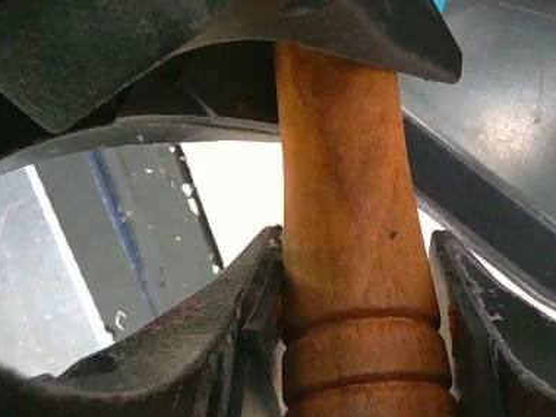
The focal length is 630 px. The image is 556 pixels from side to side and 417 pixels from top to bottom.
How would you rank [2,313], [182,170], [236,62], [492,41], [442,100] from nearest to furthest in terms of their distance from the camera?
[236,62] < [492,41] < [442,100] < [182,170] < [2,313]

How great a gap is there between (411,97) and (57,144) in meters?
0.157

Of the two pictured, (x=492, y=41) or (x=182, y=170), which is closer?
(x=492, y=41)

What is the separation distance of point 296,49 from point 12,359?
0.478m

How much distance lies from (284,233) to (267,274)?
0.010 metres

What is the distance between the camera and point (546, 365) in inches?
2.85

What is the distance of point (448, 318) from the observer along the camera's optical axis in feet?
0.375

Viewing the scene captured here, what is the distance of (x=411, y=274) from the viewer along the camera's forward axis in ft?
0.363

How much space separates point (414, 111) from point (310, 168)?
0.437 feet

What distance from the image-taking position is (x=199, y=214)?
34.4 centimetres

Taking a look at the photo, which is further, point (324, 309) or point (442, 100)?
point (442, 100)

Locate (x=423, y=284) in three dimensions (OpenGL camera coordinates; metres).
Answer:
(0.026, -0.014, -0.111)

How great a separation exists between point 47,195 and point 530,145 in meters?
0.300

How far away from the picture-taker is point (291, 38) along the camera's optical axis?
0.330 ft

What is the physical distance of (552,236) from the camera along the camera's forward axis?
0.229m

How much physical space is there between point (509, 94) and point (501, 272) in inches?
2.85

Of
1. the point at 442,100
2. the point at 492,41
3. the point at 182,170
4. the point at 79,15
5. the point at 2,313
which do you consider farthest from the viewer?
the point at 2,313

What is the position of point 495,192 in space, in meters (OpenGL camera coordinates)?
(0.084, 0.006, -0.236)

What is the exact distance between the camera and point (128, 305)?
41.3cm

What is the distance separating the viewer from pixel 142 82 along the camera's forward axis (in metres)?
0.126

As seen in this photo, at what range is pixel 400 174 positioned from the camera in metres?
0.122

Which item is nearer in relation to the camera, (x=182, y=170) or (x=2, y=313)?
(x=182, y=170)

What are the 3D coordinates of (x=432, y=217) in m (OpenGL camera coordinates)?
(0.063, -0.004, -0.254)
